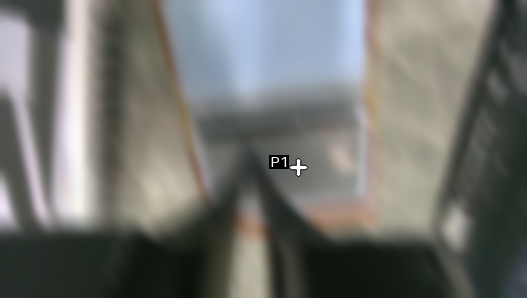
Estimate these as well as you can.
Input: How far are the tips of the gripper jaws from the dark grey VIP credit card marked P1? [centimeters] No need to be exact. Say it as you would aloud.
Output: three centimetres
